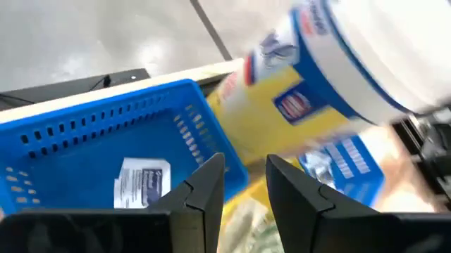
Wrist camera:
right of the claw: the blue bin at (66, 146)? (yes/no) No
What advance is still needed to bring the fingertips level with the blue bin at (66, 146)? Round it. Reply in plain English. Along the tool axis, the blue bin at (66, 146) sits beyond the tool tip by 7 centimetres.
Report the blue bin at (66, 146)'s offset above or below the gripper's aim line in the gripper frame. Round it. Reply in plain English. The up/down offset of the blue bin at (66, 146) from the tool axis, in gripper coordinates, is 2 centimetres down.
